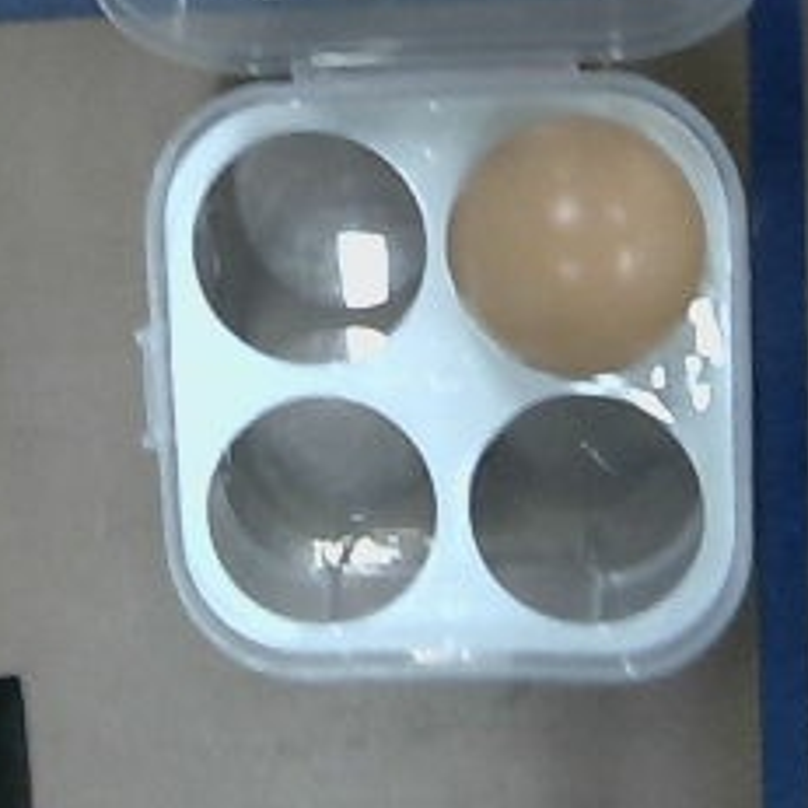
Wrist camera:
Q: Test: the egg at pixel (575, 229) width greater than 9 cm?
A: no
